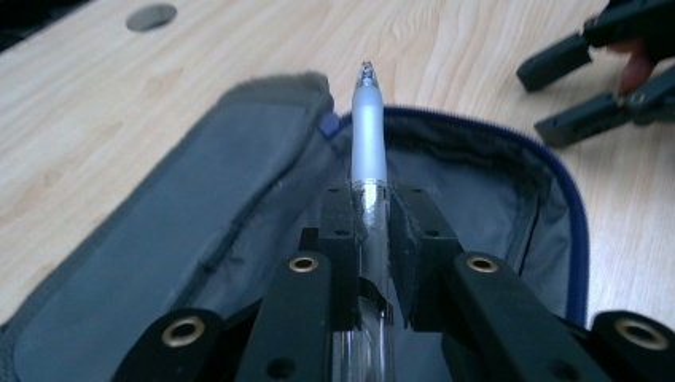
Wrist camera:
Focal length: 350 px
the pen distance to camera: 13.0 centimetres
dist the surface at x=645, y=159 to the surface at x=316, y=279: 23.4 centimetres
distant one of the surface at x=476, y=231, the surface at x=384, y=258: The surface at x=476, y=231
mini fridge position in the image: Mini fridge not visible
